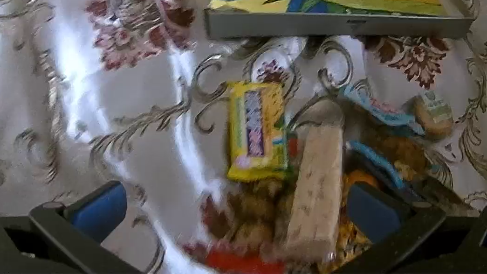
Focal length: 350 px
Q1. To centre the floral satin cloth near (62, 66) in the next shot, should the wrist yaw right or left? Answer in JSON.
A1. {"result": "left"}

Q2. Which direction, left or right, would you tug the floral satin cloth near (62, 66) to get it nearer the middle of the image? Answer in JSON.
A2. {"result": "right"}

